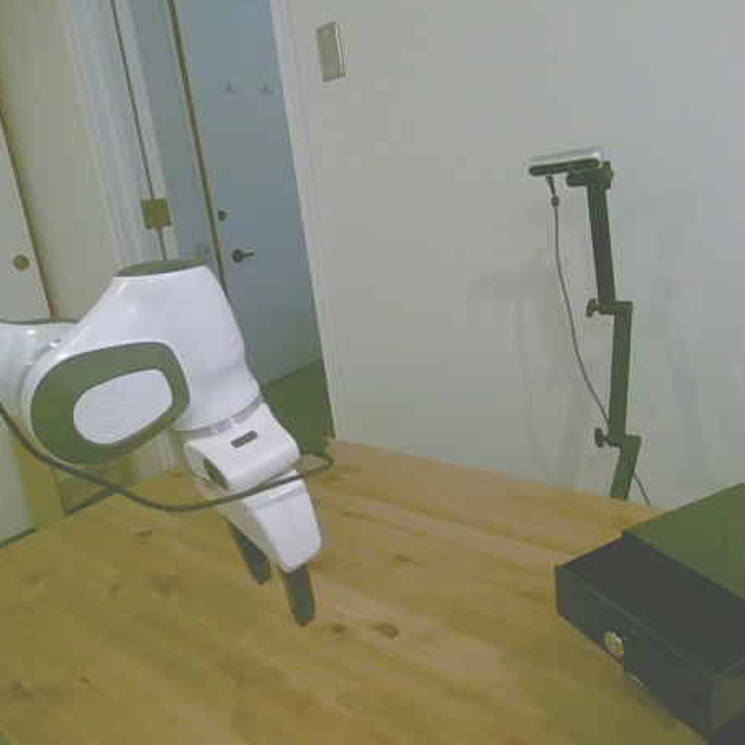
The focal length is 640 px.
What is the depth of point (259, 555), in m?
0.658
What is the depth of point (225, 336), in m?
0.515
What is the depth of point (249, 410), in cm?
53.6
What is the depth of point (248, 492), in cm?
50.3
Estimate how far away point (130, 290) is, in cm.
48.2
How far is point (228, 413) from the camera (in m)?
0.523
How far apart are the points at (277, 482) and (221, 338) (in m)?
0.123
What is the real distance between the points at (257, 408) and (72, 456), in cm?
15.0
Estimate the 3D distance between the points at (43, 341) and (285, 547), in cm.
25.1
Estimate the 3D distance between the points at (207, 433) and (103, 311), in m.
0.124
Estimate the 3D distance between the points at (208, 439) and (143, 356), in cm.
9.6
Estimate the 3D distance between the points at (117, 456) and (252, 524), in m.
0.137
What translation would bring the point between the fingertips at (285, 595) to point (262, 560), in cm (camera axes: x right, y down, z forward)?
-2.7, -2.6, 2.6
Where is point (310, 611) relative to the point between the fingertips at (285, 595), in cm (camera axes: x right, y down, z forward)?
2.8, 0.0, -4.0
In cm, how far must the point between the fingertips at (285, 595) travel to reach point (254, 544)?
5.9
